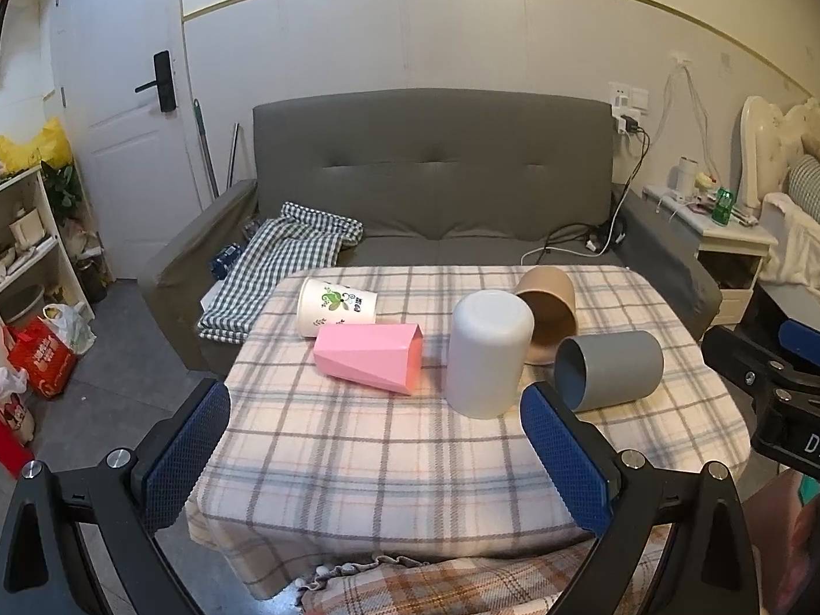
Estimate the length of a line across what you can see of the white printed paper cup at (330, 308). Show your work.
True span: about 8.1 cm
Opposite edges: (298, 306), (375, 311)
Span in pixels = sqrt((375 - 298)^2 + (311 - 306)^2) = 77 px
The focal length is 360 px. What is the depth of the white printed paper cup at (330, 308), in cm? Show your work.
Depth = focal length * true span / span in pixels = 360 * 8.1 / 77 = 37.9 cm
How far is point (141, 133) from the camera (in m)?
1.185
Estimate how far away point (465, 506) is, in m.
0.226
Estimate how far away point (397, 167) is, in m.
1.014
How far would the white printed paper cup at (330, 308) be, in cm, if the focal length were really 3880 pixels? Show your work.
Depth = focal length * true span / span in pixels = 3880 * 8.1 / 77 = 408.2 cm
